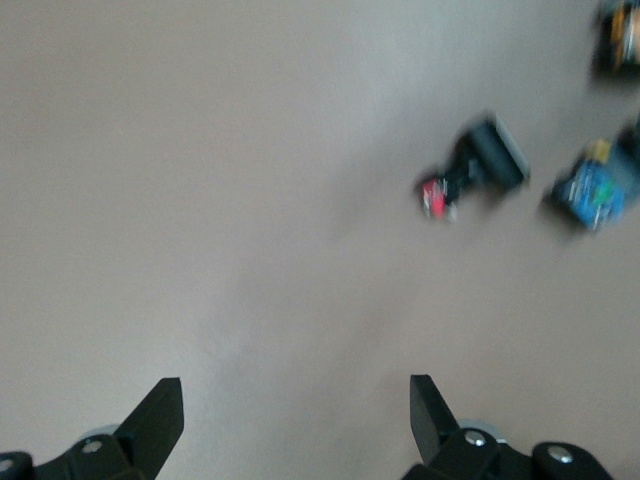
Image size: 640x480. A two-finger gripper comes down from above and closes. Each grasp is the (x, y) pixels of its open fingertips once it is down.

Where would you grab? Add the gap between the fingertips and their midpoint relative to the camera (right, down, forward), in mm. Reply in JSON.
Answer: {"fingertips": [[433, 122], [514, 217]], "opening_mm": 83, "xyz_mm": [101, -48, 257]}

